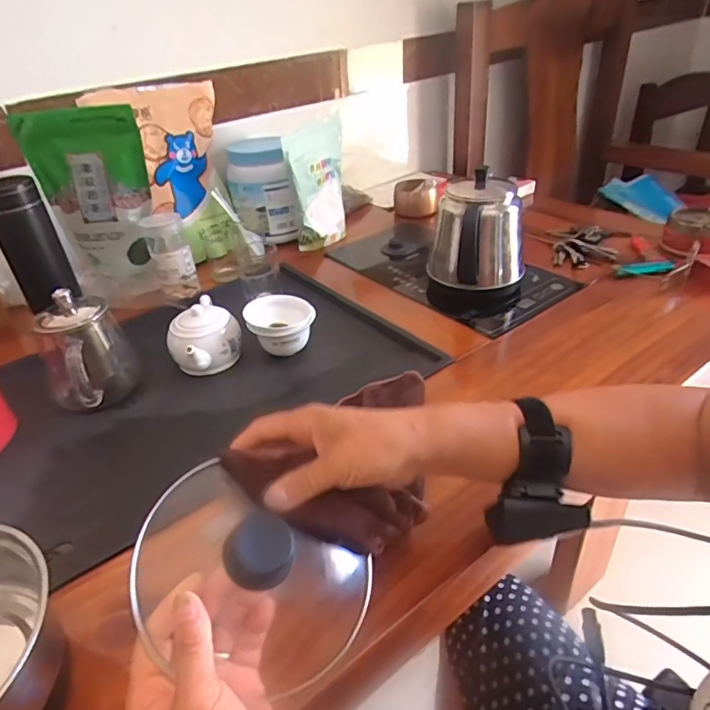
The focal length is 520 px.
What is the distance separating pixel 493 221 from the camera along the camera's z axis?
1.884ft

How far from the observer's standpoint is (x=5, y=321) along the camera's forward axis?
689 mm

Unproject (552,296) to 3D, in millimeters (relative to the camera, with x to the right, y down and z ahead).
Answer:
(240, -71, 632)

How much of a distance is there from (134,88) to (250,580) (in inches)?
26.50

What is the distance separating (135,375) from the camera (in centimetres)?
58.7

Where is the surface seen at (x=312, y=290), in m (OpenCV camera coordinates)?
(-0.058, -0.088, 0.704)

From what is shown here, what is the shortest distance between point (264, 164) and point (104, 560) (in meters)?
0.538

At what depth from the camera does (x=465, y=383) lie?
54.8cm

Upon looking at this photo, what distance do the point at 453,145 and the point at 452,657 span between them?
27.70 inches

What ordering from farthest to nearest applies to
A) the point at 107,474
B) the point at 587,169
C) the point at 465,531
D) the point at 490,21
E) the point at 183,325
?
the point at 587,169 > the point at 490,21 > the point at 183,325 > the point at 107,474 > the point at 465,531

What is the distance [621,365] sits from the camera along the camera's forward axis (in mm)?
570

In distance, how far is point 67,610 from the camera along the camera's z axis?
375 millimetres

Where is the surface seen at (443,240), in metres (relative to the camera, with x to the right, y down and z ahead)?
(0.106, -0.137, 0.621)

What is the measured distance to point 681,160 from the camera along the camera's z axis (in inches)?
33.33

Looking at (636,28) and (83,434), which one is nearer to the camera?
(83,434)

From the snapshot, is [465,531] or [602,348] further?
[602,348]

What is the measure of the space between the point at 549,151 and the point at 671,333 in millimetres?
426

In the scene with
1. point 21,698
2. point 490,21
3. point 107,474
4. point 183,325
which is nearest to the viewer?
point 21,698

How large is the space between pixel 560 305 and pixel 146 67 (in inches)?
42.58

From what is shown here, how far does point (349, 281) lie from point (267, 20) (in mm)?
638

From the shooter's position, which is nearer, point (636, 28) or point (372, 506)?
point (372, 506)

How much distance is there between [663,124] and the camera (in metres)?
0.873

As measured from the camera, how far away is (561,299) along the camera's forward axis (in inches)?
24.91
